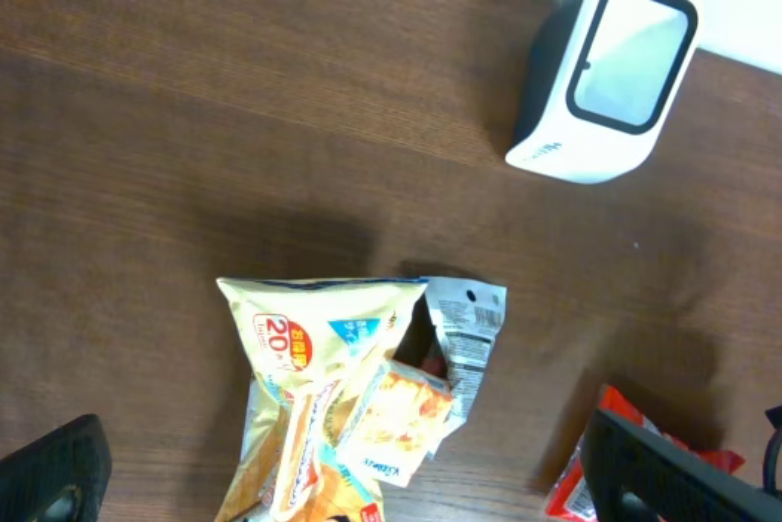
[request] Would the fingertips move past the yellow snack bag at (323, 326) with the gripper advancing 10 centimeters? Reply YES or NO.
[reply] NO
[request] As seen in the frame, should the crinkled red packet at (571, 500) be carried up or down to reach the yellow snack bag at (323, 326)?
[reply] up
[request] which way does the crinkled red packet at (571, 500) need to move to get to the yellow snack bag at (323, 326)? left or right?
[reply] left
